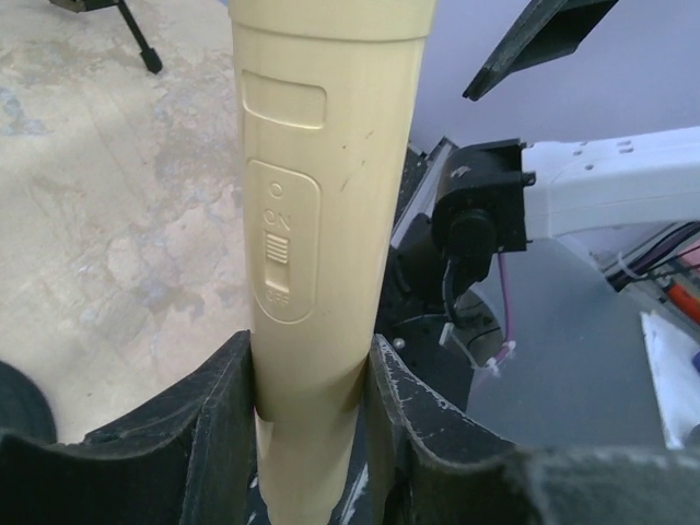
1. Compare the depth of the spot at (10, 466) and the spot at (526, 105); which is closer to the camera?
spot at (10, 466)
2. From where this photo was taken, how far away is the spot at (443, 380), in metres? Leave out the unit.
0.396
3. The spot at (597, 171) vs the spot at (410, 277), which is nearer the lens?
spot at (597, 171)
